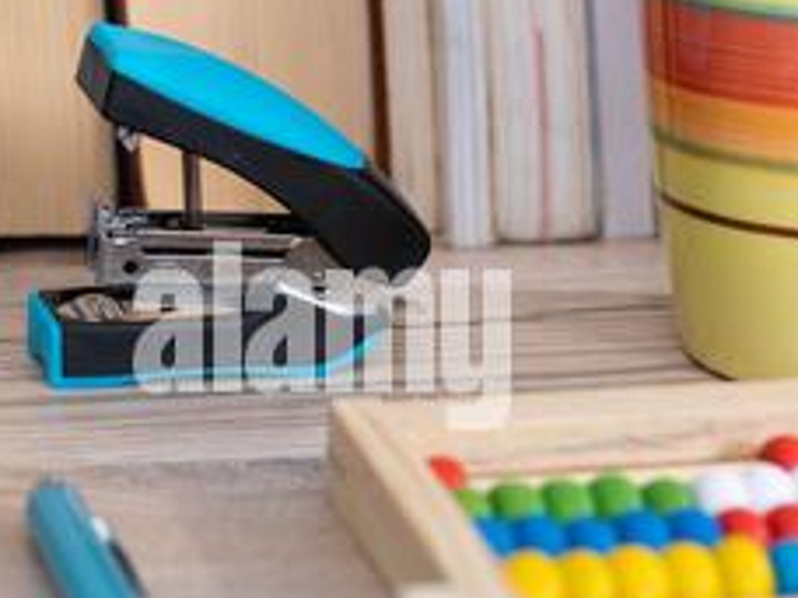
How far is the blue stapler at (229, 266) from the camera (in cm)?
101.2
